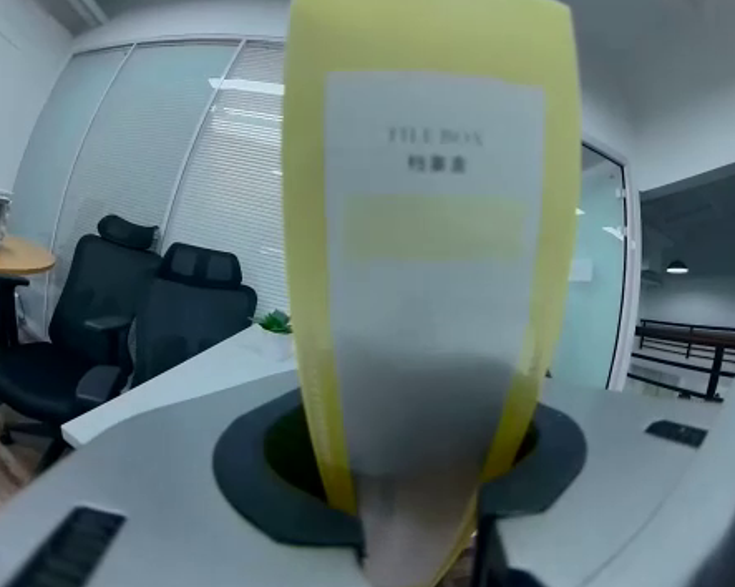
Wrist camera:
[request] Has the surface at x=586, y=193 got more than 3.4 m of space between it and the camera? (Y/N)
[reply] N
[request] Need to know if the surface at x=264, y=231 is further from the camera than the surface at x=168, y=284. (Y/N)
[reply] Y
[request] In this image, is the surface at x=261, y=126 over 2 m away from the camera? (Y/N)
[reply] N
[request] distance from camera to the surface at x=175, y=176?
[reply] ~1.111 m
